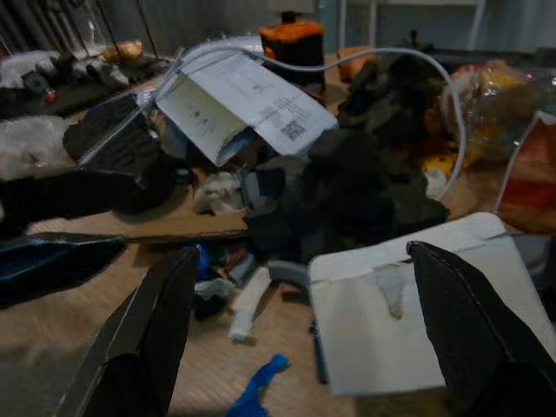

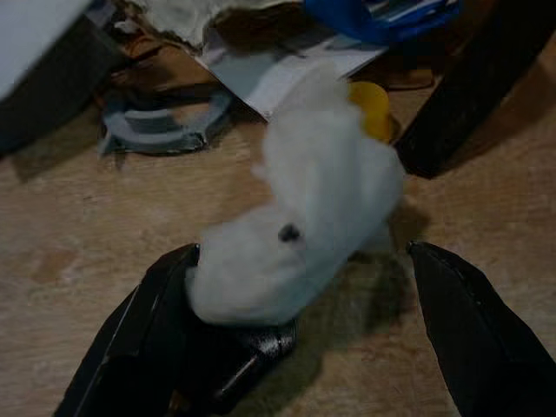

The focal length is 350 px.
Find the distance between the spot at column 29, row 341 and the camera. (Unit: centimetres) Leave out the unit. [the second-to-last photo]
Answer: 24.2
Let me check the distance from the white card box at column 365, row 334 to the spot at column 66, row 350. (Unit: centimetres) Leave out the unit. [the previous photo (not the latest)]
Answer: 20.4
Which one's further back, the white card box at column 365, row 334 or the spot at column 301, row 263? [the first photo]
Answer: spot at column 301, row 263
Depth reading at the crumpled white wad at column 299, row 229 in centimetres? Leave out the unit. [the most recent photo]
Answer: 8.0
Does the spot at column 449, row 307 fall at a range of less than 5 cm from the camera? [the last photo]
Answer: no
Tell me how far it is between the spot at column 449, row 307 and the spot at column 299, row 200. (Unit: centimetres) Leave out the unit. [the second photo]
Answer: 4.5
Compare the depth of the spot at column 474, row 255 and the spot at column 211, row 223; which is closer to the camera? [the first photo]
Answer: spot at column 474, row 255
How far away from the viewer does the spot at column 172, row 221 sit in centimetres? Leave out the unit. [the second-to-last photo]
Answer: 28.9
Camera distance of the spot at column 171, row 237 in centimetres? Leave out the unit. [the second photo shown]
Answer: 13.8
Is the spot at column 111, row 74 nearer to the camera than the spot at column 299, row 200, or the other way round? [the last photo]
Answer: spot at column 299, row 200
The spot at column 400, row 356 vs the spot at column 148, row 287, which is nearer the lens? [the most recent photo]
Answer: spot at column 148, row 287
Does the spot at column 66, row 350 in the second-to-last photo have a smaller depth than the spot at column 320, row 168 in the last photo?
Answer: no
